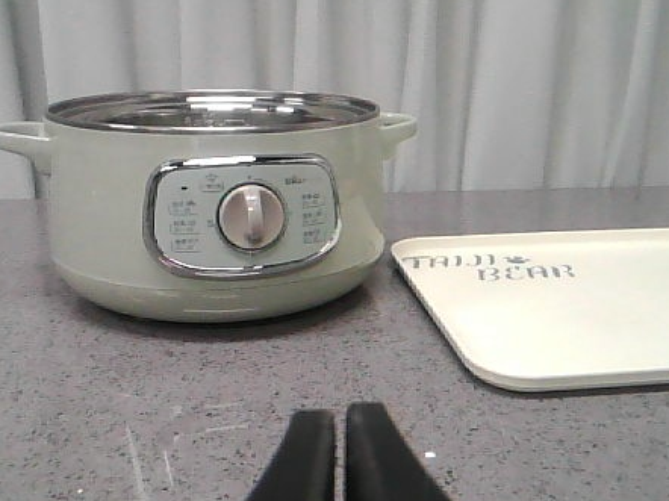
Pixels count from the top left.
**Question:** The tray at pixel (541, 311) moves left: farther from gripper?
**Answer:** no

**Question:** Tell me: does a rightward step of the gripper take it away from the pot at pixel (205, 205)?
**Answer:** yes

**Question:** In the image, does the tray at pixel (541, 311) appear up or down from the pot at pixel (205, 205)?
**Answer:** down

